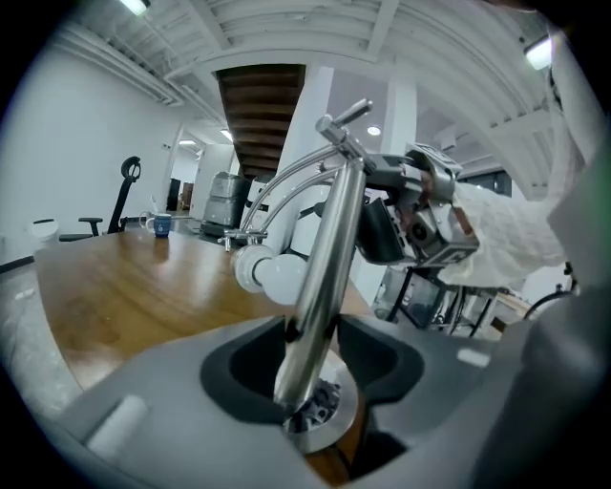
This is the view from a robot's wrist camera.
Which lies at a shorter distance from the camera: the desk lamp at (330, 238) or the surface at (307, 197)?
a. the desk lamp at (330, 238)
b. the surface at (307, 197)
a.

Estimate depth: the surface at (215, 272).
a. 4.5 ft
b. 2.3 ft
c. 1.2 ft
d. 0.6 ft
c.

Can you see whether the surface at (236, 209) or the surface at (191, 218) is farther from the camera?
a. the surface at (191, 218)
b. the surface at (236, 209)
a.

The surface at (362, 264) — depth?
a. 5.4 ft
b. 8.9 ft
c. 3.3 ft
c.

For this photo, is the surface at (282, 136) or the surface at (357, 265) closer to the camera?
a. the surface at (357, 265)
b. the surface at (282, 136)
a.

